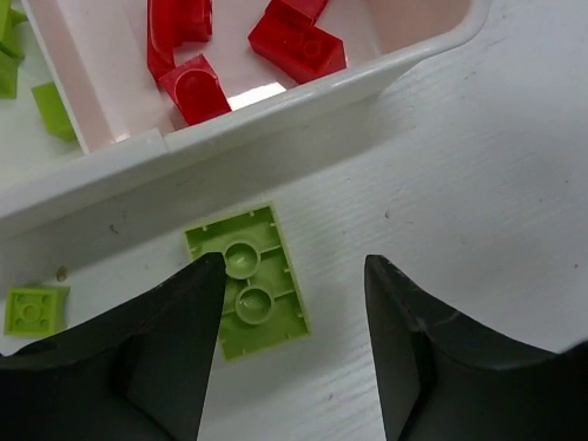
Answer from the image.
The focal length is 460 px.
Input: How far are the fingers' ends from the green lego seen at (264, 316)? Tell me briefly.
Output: The gap is 2.1 centimeters.
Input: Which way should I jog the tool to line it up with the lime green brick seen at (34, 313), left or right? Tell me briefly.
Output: From what I can see, left.
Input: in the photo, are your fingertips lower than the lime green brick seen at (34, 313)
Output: No.
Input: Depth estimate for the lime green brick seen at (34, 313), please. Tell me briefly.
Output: Somewhere near 15.7 centimeters.
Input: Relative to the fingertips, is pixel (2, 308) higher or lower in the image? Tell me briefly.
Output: Pixel (2, 308) is lower in the image.
